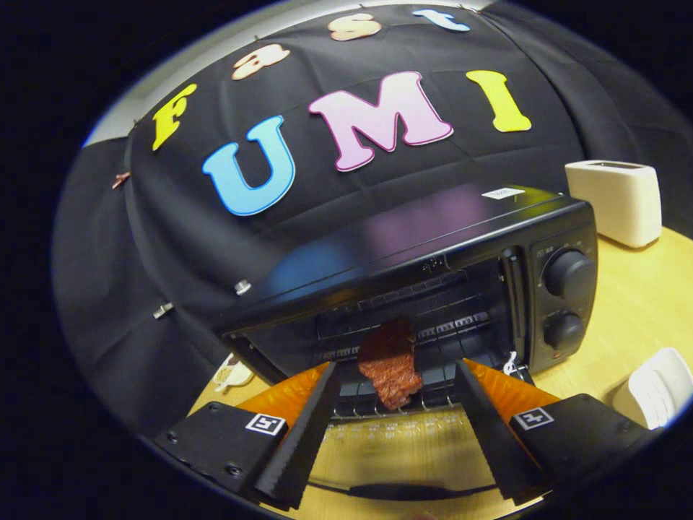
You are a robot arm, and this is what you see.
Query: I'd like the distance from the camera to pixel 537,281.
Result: 4 inches
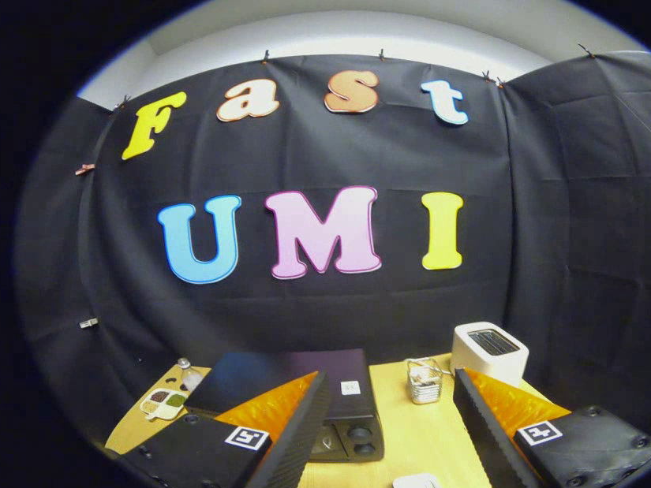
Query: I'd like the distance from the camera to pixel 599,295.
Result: 20 inches
